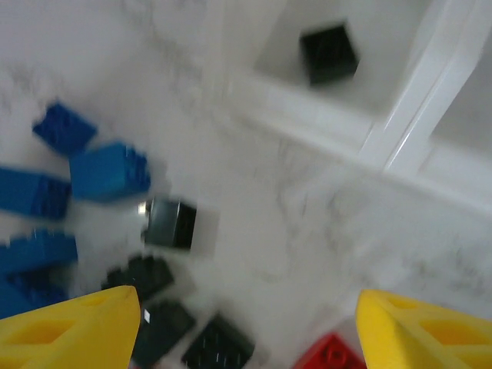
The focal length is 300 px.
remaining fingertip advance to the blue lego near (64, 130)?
0.144 m along the approach axis.
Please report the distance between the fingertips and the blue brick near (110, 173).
roughly 0.142 m
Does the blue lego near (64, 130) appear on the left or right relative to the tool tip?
Left, that's it.
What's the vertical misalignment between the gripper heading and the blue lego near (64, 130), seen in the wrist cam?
Offset is 0.018 m up.
